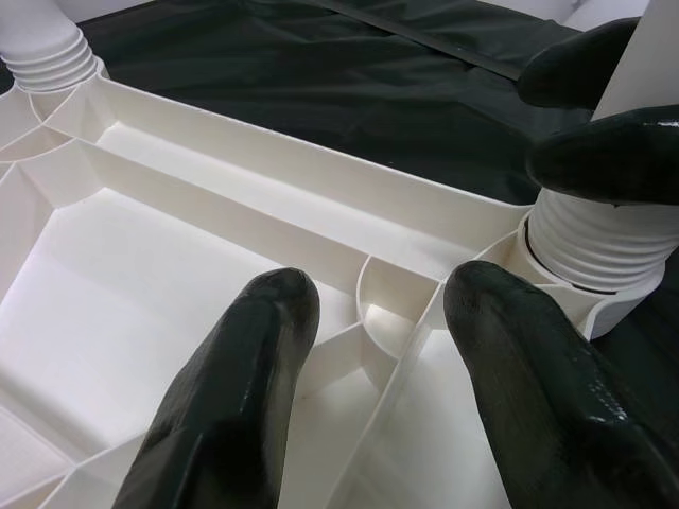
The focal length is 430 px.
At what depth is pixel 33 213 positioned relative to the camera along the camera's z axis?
0.776 ft

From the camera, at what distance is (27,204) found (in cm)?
23.3

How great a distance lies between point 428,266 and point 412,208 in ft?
0.103

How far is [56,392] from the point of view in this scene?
180mm

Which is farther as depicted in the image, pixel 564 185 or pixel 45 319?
pixel 45 319

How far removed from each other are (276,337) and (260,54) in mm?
419

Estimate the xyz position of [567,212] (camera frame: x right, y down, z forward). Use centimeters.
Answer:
(8.0, -1.5, 15.1)

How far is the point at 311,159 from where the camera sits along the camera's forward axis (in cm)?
23.5

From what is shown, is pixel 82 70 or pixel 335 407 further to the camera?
pixel 82 70

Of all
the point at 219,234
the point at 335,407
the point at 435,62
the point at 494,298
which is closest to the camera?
the point at 494,298

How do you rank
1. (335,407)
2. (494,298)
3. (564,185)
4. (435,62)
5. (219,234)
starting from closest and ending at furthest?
(494,298), (564,185), (335,407), (219,234), (435,62)

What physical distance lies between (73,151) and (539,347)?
10.52 inches

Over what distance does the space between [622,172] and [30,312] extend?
0.248 meters

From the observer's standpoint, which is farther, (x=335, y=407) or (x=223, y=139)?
(x=223, y=139)

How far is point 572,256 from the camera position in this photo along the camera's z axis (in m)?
0.157

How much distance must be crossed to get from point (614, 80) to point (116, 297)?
0.239 m

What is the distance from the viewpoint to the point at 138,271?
0.770 ft

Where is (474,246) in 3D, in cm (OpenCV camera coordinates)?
(6.8, -0.5, 22.1)

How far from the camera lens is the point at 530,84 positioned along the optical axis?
0.568 ft

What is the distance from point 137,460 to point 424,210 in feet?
0.602

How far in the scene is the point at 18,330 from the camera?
0.199m

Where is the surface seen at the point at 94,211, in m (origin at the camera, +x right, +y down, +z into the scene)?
(-0.144, -0.026, 0.248)

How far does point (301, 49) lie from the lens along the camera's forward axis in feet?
1.397
